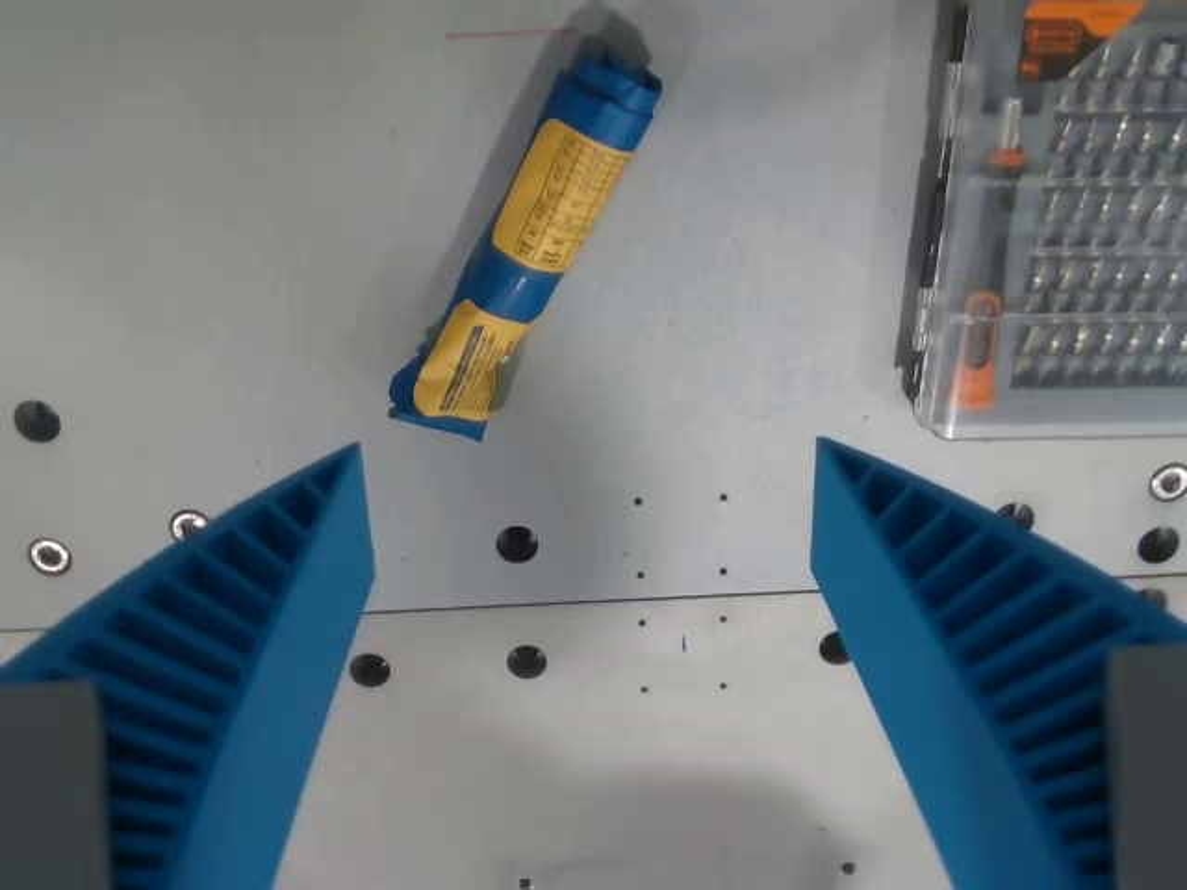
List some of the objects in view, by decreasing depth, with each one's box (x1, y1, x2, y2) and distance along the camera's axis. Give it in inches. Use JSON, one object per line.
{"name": "orange black screwdriver", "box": [951, 96, 1027, 412], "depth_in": 17.1}
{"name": "metal screwdriver bit", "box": [1020, 324, 1048, 356], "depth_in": 16.9}
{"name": "metal screwdriver bit", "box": [1139, 260, 1165, 291], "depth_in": 16.6}
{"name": "metal screwdriver bit", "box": [1085, 260, 1113, 291], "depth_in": 16.5}
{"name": "metal screwdriver bit", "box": [1059, 260, 1081, 291], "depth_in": 16.5}
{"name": "metal screwdriver bit", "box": [1029, 258, 1055, 291], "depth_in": 16.5}
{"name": "metal screwdriver bit", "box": [1137, 121, 1159, 156], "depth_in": 15.8}
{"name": "metal screwdriver bit", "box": [1081, 119, 1109, 156], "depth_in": 15.7}
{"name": "metal screwdriver bit", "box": [1052, 117, 1078, 156], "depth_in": 15.7}
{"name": "metal screwdriver bit", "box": [1111, 115, 1137, 154], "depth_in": 15.7}
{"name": "metal screwdriver bit", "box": [1092, 43, 1117, 82], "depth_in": 15.4}
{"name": "metal screwdriver bit", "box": [1124, 41, 1150, 82], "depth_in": 15.3}
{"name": "blue yellow snack wrapper", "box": [389, 56, 660, 439], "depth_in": 14.7}

